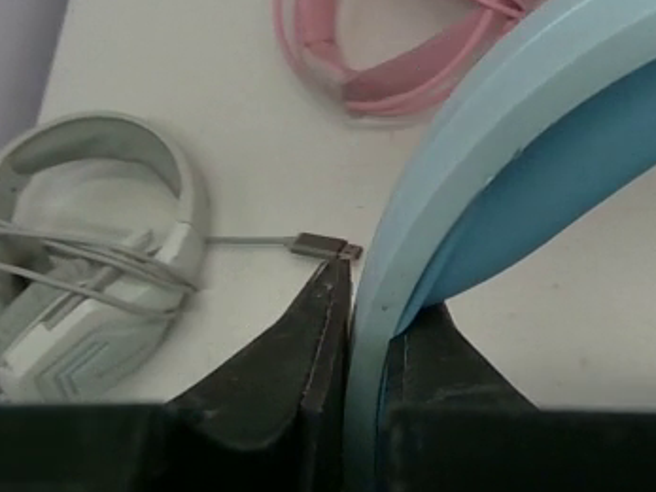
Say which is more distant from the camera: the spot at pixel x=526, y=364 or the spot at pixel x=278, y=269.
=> the spot at pixel x=278, y=269
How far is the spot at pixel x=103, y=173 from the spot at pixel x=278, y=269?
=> ~6.7 inches
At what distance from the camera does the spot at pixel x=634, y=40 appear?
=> ~3.4 inches
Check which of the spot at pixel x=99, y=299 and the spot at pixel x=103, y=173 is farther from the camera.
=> the spot at pixel x=103, y=173
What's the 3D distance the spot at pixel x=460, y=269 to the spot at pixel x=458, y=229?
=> ~0.4 inches
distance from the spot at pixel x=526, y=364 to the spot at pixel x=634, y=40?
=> ~13.8 inches
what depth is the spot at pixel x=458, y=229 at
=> ~4.0 inches
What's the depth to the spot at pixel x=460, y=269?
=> ~4.3 inches
